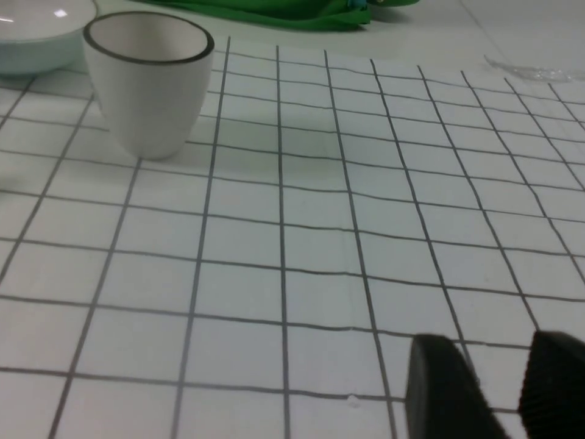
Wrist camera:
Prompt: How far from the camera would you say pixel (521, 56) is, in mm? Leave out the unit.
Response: 637

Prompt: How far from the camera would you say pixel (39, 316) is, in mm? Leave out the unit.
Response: 261

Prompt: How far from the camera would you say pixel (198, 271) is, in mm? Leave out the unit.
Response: 300

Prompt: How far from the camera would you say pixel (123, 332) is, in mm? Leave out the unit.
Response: 262

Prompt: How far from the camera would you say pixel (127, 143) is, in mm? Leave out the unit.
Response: 362

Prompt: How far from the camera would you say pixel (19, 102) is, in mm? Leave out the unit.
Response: 400

